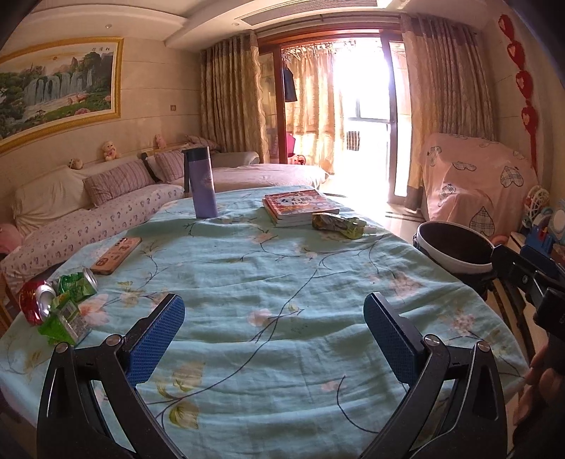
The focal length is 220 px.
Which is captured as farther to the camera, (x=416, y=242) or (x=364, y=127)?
(x=364, y=127)

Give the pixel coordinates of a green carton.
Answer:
[67, 320]

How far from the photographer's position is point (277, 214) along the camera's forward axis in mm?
496

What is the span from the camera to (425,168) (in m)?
1.538

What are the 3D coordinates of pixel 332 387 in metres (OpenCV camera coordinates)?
(0.056, 0.144, 0.160)

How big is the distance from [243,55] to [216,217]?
2650 millimetres

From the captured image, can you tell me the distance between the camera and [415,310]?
0.734 ft

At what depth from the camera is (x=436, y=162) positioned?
1.347 metres

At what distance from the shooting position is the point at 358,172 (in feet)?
11.000

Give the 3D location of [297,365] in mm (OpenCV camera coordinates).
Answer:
(26, 133, 188)

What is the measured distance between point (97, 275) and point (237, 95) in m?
2.702

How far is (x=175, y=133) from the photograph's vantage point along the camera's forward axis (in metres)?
2.502

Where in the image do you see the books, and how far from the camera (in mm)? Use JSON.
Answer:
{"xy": [300, 207], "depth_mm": 539}

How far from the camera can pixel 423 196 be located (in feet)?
5.721

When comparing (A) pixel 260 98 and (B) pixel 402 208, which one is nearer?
(B) pixel 402 208

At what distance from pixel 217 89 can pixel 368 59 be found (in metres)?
2.365

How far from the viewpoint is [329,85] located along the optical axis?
3.028 m

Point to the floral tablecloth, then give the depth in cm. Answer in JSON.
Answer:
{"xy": [283, 268], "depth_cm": 35.4}

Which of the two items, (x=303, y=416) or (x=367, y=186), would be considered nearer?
(x=303, y=416)

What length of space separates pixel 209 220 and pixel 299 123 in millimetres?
3687
